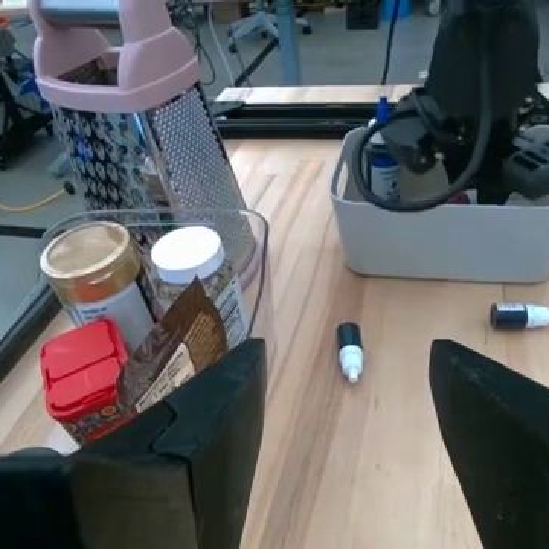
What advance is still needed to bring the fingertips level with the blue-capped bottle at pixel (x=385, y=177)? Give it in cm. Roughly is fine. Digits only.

33

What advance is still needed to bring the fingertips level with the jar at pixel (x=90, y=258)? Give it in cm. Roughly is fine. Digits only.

20

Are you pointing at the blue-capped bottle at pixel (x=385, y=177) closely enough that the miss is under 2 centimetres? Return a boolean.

false

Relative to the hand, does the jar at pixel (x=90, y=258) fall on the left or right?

left

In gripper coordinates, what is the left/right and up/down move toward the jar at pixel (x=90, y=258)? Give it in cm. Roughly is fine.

left: 15, down: 4

